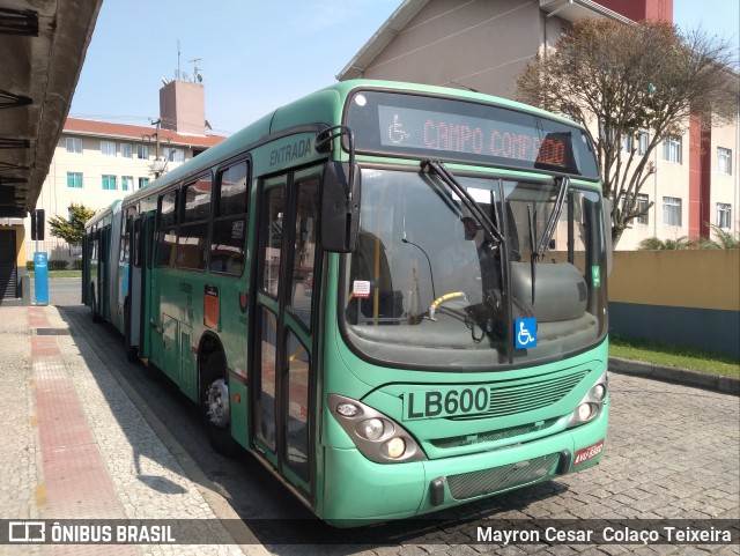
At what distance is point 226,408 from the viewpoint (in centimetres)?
514

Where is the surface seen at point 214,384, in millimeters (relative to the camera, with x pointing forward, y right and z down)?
(5379, -1416, 969)

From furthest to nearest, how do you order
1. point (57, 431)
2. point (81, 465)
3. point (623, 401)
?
point (623, 401)
point (57, 431)
point (81, 465)

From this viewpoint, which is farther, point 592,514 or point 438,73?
point 438,73

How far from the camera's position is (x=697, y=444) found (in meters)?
6.06

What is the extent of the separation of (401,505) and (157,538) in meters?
1.65

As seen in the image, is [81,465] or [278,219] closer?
[278,219]

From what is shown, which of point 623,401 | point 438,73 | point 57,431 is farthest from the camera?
point 438,73

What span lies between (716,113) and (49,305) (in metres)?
22.8

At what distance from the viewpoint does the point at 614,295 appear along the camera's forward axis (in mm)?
12484

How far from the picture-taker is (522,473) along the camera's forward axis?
3770 mm

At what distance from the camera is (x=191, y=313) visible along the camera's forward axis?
618 centimetres

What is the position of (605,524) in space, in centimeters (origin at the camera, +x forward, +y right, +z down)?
(422, 168, 176)

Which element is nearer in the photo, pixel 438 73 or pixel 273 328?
pixel 273 328

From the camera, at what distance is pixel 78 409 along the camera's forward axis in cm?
672

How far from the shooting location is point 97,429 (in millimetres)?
6031

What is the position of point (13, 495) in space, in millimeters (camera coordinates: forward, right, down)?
(4371, -2640, 1609)

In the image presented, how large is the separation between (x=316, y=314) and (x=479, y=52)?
2212 centimetres

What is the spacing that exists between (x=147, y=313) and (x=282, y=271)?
520 centimetres

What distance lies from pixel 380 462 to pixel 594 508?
2.10 metres

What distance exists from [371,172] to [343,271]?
0.62 metres

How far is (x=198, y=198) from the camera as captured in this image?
248 inches

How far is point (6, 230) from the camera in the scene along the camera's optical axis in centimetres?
1980
